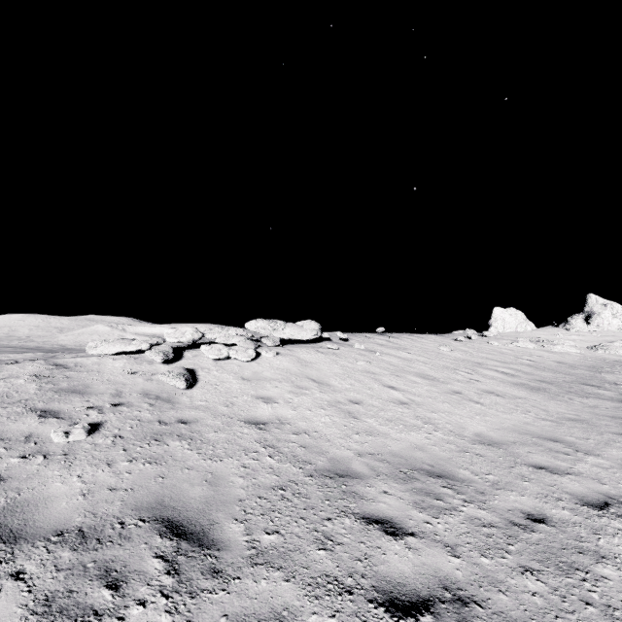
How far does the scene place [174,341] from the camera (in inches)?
425

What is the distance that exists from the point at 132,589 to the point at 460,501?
4.24 metres

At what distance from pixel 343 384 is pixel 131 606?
7.09m

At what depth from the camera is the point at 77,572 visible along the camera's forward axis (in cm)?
270

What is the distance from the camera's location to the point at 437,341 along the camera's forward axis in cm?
1838

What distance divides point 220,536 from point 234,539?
0.16 metres

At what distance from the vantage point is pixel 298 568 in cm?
306

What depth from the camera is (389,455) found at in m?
5.89

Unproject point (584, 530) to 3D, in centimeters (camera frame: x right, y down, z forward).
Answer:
(372, 298, 423)

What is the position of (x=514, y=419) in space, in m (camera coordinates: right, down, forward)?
(5.64, 3.00, 8.62)

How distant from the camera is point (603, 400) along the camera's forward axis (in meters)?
11.2

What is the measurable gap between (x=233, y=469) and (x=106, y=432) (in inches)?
91.0

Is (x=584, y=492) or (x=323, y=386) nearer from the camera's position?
(x=584, y=492)

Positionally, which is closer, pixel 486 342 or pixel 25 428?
pixel 25 428

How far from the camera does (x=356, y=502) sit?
4.26 m

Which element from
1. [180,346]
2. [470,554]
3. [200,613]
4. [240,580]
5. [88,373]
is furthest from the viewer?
[180,346]

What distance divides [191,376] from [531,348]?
18691 millimetres

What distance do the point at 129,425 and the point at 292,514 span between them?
137 inches

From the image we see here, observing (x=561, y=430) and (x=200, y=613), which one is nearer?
(x=200, y=613)

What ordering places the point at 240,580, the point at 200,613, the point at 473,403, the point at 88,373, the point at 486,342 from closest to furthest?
the point at 200,613 < the point at 240,580 < the point at 88,373 < the point at 473,403 < the point at 486,342

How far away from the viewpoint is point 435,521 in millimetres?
4098

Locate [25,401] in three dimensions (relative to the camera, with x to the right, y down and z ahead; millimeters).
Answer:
(-5328, 1697, 5809)

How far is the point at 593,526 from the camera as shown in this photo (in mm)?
4324
